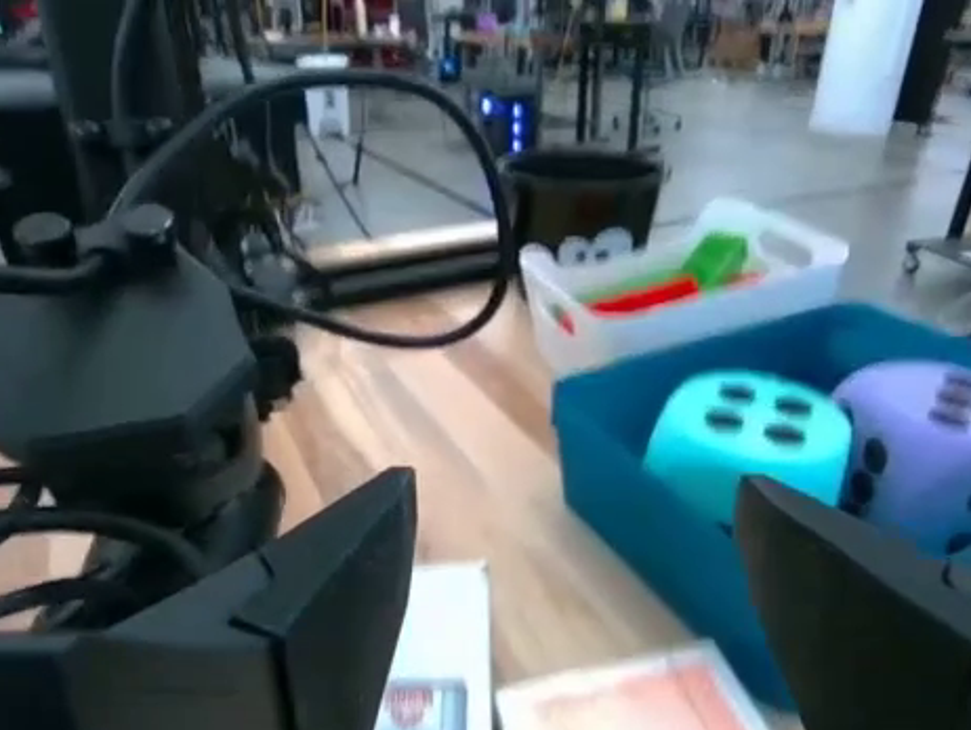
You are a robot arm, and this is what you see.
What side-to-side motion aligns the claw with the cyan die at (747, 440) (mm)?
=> I'd say 87 millimeters right.
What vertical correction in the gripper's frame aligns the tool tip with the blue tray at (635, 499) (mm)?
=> Move the gripper 101 millimeters down.
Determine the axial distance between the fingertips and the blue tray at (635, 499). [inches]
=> Still 7 inches.
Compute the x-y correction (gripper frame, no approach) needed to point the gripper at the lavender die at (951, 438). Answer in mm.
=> Go 177 millimeters right and 70 millimeters down.
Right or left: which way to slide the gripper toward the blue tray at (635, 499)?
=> The blue tray at (635, 499)? right.
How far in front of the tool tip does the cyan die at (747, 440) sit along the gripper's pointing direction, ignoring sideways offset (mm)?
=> 163 millimeters along the approach axis.
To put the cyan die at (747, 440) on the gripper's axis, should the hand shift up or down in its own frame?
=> You'd move down.
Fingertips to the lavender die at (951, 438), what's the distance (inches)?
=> Around 10 inches, I'd say.
